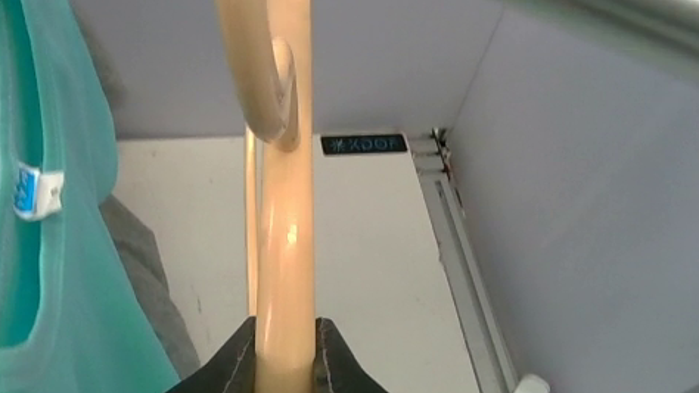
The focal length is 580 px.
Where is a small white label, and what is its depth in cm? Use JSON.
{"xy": [37, 197], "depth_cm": 26.0}
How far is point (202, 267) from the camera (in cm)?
63.3
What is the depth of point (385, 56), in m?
0.668
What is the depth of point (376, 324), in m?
0.626
